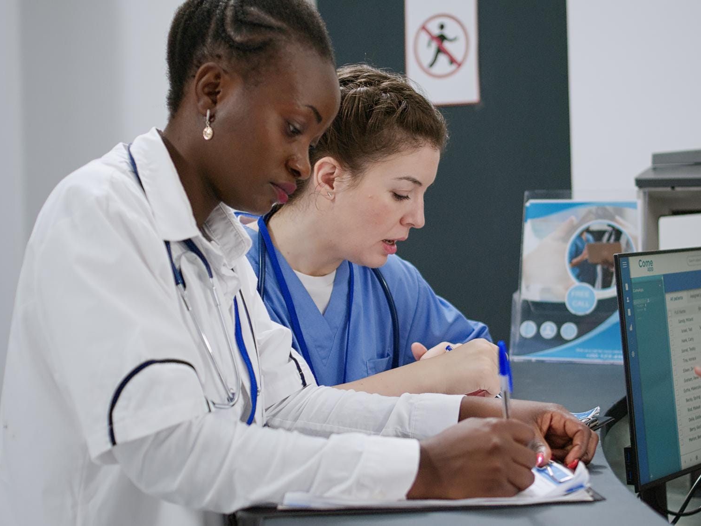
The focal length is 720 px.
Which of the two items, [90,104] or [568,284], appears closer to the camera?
[568,284]

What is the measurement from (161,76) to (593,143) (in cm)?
156

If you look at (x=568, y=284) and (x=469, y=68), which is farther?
(x=469, y=68)

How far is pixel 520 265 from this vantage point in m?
2.14

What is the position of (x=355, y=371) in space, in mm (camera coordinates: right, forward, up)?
(11, 1361, -205)

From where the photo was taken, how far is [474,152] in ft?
7.81

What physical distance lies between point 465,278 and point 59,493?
5.94 ft

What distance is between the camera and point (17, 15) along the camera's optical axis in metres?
2.44

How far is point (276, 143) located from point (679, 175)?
97 cm

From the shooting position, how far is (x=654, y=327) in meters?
0.99

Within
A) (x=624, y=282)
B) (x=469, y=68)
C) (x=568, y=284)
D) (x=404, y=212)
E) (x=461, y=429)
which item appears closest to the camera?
(x=461, y=429)

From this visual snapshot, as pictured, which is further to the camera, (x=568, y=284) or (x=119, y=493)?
(x=568, y=284)

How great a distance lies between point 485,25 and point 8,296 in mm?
1781

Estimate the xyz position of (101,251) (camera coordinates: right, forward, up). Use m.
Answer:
(-0.24, 0.72, 0.01)

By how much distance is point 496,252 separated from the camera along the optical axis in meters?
2.41

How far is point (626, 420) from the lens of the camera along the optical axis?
55.7 inches

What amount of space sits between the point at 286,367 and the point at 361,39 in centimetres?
170

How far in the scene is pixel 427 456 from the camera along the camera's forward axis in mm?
748

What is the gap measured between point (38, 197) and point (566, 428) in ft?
6.84

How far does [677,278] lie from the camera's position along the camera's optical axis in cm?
103

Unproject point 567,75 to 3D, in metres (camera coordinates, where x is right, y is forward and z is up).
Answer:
(0.68, 2.24, 0.59)

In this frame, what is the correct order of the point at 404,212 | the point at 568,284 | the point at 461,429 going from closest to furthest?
the point at 461,429, the point at 404,212, the point at 568,284

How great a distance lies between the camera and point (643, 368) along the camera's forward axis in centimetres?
96
